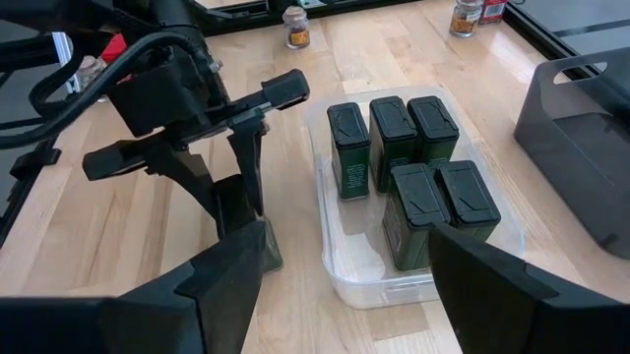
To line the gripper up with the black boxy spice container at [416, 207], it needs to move 6 centimetres right.
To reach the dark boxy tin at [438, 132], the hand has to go right.
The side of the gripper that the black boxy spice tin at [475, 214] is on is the right.
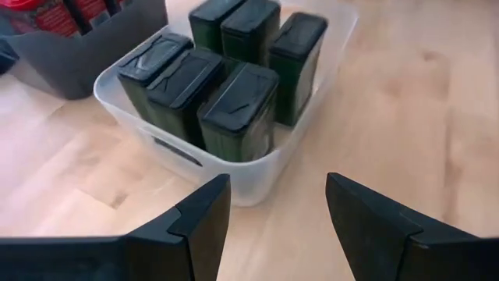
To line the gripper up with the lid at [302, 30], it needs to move 3 centimetres right.
